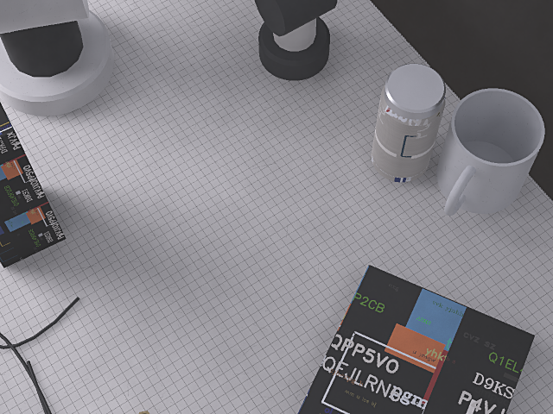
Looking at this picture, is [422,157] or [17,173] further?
[422,157]

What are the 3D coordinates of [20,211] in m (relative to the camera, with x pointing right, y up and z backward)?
(-0.236, -0.004, -0.847)

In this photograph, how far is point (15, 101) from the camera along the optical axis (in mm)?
978

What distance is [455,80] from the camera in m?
1.292

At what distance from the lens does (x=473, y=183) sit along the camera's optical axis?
35.10 inches

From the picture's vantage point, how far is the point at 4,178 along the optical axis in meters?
0.794

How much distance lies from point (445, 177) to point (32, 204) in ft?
1.326

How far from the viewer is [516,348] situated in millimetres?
846

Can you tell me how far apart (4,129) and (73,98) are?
0.235m

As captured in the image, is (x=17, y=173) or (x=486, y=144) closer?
(x=17, y=173)

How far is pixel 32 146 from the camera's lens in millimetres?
980

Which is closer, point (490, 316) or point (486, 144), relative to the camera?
point (490, 316)

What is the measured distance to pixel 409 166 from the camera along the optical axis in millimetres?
920

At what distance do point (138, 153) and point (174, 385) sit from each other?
0.258 m

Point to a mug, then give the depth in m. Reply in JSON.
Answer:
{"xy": [491, 139], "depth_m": 0.966}

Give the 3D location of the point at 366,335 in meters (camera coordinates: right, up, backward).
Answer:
(0.084, -0.120, -0.853)

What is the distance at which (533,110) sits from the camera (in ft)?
2.900

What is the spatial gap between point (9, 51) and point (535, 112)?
53.9 cm
